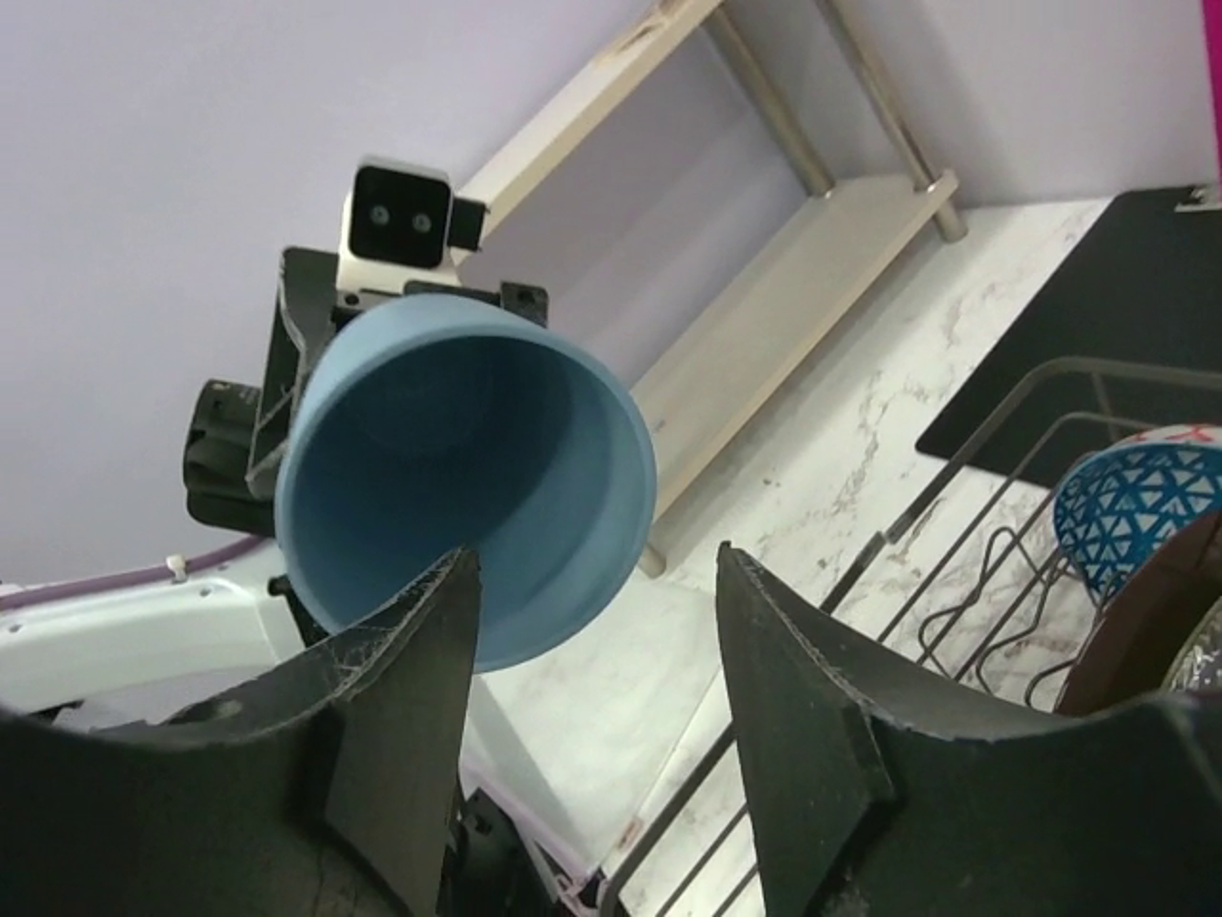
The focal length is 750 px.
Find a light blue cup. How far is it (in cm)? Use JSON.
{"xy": [455, 425], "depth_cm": 22.9}
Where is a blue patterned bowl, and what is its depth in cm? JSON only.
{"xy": [1148, 486], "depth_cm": 34.9}
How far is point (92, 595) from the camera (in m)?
0.386
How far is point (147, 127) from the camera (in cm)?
63.3
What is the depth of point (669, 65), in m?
0.799
